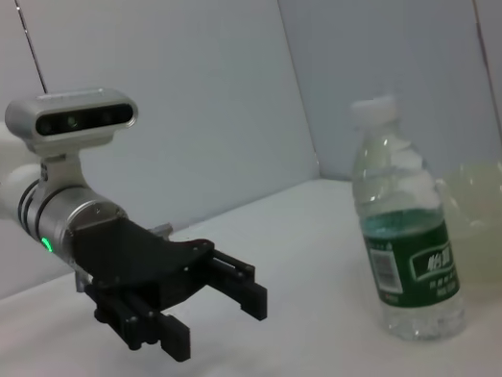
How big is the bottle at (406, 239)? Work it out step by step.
True size ≈ 17.9 cm
Edge pixels: (376, 98), (428, 338)
Apparent size = √((428 − 376)² + (338 − 98)²) = 246 px
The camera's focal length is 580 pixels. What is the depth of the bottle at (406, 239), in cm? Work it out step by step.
Distance from the camera = focal length × true size / apparent size = 580 × 17.9 / 246 = 42.2 cm
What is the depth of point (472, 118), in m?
0.67
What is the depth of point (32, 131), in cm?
39.9
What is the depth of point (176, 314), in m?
0.59
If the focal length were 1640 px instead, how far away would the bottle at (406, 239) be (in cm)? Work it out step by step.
Distance from the camera = focal length × true size / apparent size = 1640 × 17.9 / 246 = 119.3 cm
